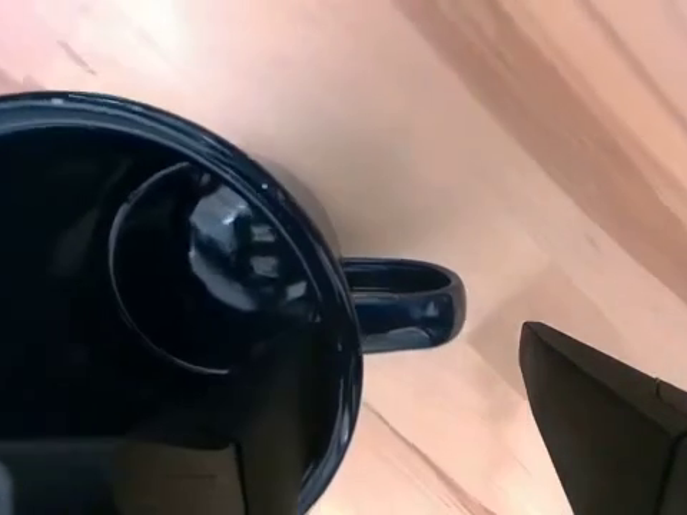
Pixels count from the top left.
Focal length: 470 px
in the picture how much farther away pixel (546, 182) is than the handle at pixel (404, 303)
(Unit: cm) 5.9 cm
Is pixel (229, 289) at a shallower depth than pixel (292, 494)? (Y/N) N
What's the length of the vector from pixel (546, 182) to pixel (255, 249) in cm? 10.9 cm
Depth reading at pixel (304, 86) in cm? 16.6 cm
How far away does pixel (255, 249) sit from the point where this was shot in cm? 15.6 cm
